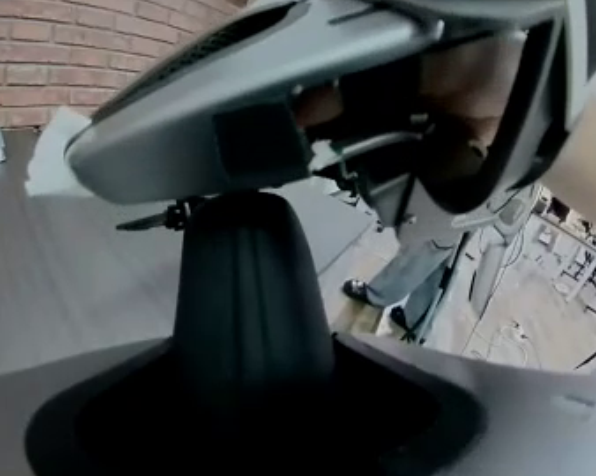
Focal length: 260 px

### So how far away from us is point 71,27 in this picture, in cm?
42.5 cm

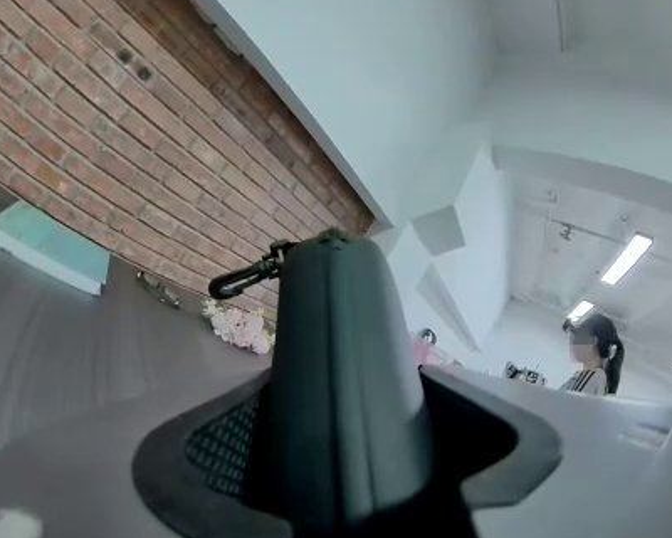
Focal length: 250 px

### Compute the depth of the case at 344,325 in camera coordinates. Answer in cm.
10.0 cm

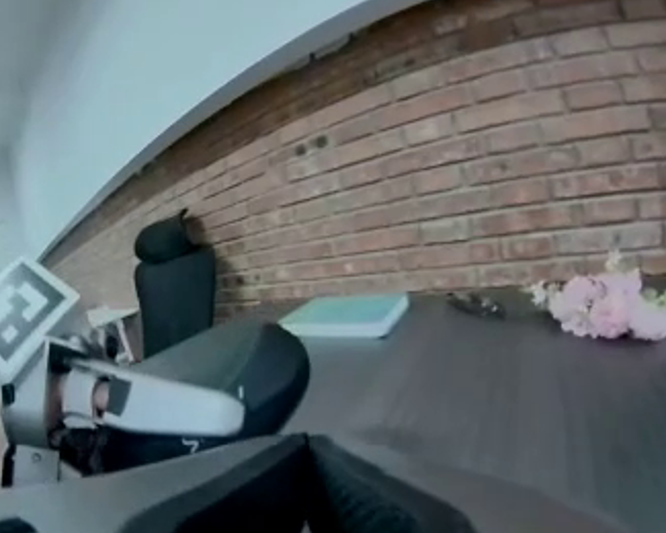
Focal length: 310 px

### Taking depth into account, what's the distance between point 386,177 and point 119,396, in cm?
72.5 cm

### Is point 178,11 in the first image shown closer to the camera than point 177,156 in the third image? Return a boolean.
true

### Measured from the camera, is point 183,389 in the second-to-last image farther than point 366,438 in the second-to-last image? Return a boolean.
true

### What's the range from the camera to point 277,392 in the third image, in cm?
18.1 cm

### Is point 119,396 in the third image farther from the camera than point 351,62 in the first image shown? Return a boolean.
true

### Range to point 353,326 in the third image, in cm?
58.5 cm

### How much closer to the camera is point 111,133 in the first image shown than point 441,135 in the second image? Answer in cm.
110.2 cm

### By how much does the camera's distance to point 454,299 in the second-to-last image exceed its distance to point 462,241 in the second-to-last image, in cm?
85.0 cm

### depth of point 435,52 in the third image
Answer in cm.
61.8 cm

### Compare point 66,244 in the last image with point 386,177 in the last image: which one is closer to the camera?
point 386,177 in the last image

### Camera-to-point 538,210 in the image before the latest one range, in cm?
263.9 cm

